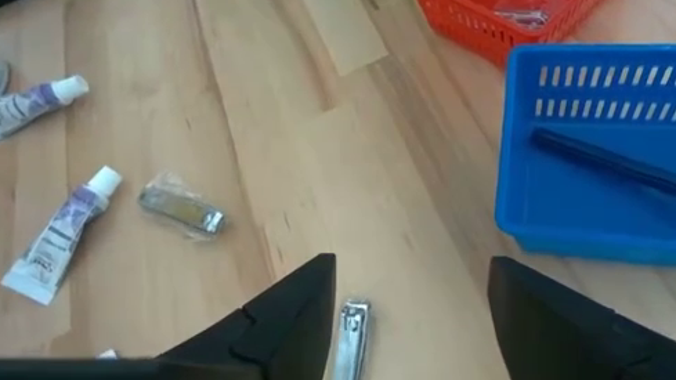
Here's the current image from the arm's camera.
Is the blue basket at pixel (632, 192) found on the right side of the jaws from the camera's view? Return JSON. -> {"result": true}
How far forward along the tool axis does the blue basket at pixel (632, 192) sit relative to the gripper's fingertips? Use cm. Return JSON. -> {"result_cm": 14.2}
